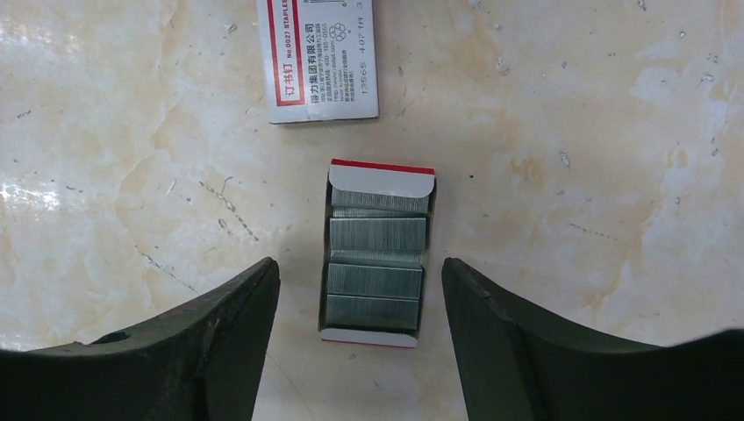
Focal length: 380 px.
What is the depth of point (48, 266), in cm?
15.7
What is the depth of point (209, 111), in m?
0.145
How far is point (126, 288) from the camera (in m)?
0.158
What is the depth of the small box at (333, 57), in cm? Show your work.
Real size ~ 4.0 cm
Endpoints: (263, 62), (375, 55)
Size in pixels = sqrt((375 - 263)**2 + (62 - 55)**2) = 112 px
Depth = focal length * real size / size in pixels = 380 * 4.0 / 112 = 13.6 cm
